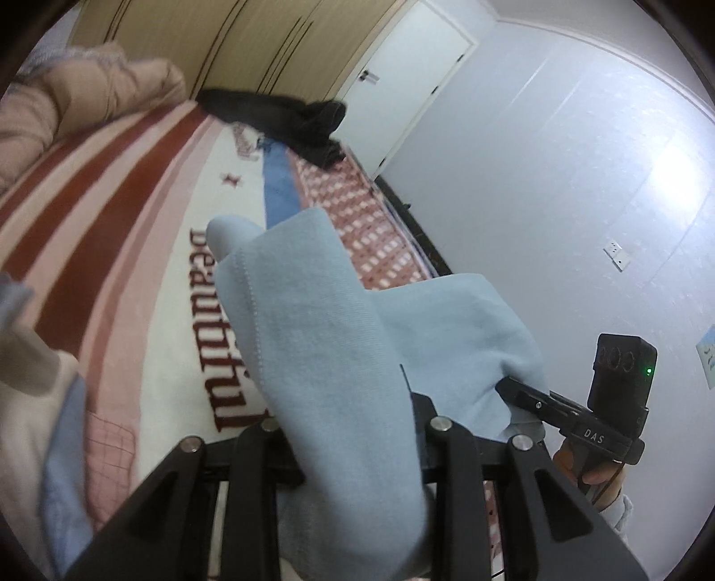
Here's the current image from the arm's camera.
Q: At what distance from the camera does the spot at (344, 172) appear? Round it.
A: 32 in
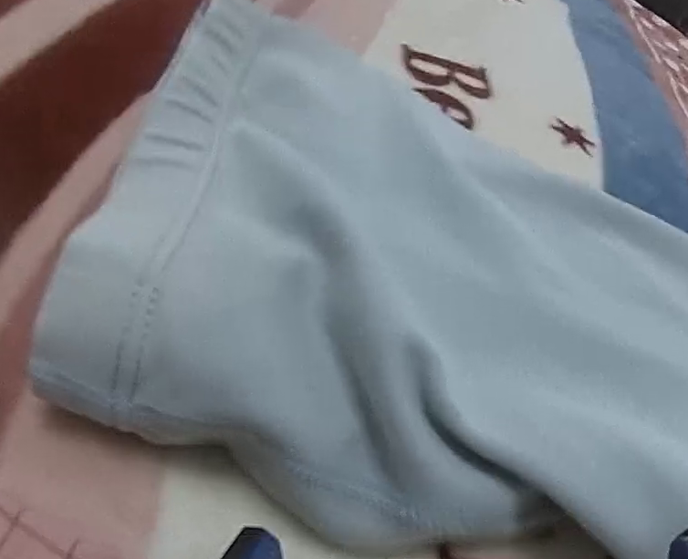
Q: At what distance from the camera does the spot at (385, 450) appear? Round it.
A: 5 in
